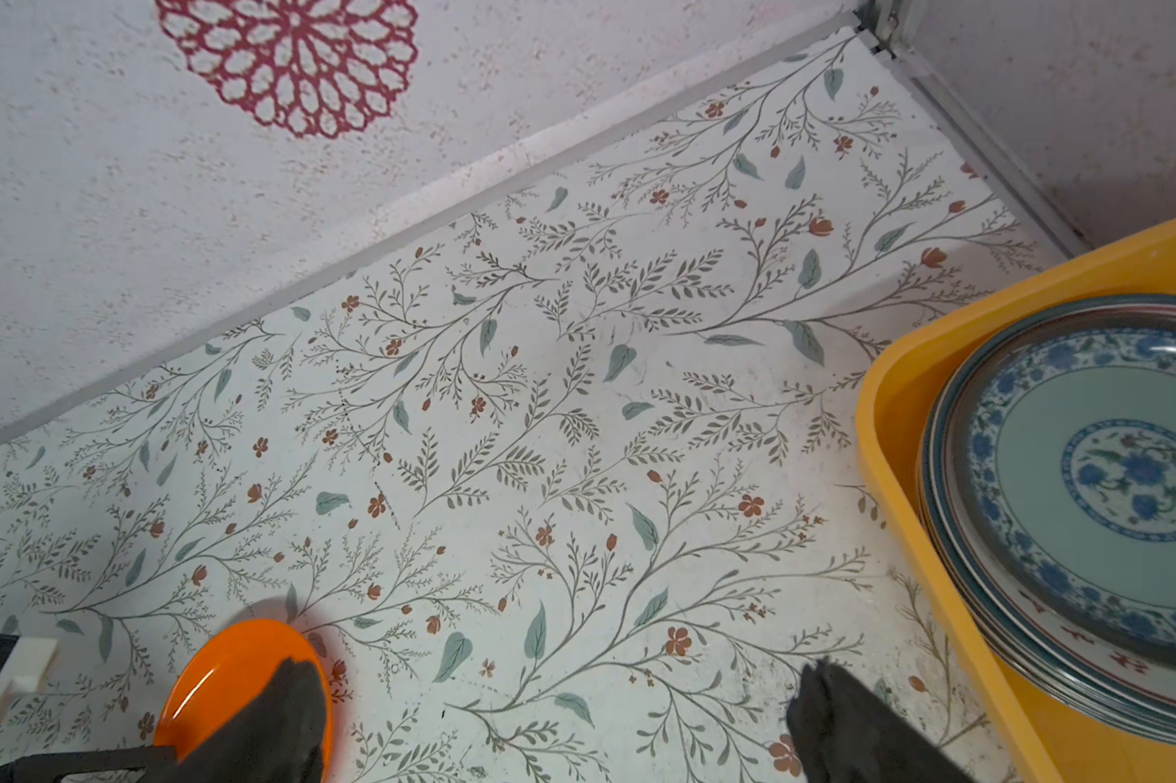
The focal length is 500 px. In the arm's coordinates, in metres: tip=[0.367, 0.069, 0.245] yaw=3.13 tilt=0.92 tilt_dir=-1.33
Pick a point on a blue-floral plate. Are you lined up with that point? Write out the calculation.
Blue-floral plate: pixel (1123, 480)
Where the gripper would land if lowered vertically: (684, 659)
Offset right in the picture ≈ 0.211 m
Offset up in the picture ≈ 0.071 m
Picture right, in the arm's axes = (cos(yaw), sin(yaw)) = (cos(3.13), sin(3.13)) = (-1.000, 0.012)
Picture up, in the arm's axes = (-sin(yaw), cos(yaw)) = (-0.012, -1.000)
Move = offset right × picture right + offset up × picture up = 0.211 × (-1.000, 0.012) + 0.071 × (-0.012, -1.000) = (-0.212, -0.068) m
New position = tip + move = (0.367, 0.069) + (-0.212, -0.068) = (0.155, 0.001) m
Length of the move = √((-0.212)² + (-0.068)²) = 0.223 m
Lined up (within 0.02 m)? 0.223 ≥ 0.02, so no
